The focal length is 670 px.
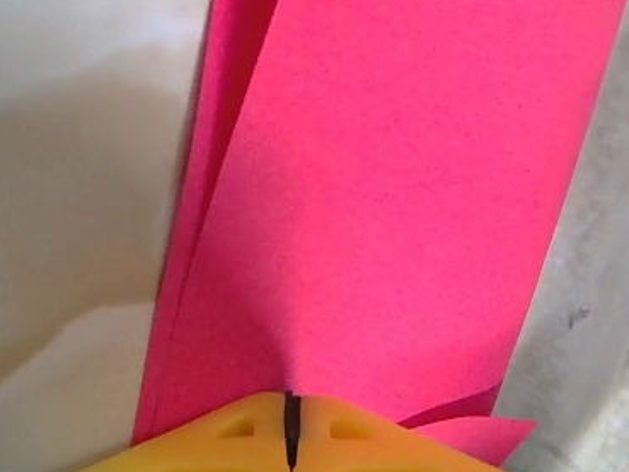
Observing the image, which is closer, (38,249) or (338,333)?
(38,249)

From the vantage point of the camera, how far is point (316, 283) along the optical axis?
95 mm

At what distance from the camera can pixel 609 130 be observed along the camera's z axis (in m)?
0.164

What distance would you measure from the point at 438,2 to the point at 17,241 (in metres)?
0.066

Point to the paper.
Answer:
(418, 111)

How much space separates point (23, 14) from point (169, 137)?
19 millimetres

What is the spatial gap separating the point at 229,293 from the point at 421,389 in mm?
60

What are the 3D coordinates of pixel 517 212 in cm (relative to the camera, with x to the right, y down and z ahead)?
(4.0, -0.5, 13.4)

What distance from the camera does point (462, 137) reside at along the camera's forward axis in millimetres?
111

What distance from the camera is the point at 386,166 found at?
9.8 cm

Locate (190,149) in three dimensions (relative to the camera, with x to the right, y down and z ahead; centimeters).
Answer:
(-1.3, -0.9, 7.0)

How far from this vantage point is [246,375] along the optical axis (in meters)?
0.090

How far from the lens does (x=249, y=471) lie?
7.2 centimetres

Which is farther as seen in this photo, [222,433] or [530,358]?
[530,358]

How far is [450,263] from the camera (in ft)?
0.399

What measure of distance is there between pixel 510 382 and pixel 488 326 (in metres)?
0.030

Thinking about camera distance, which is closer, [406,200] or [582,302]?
[406,200]

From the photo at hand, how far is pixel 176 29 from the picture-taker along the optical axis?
0.211ft
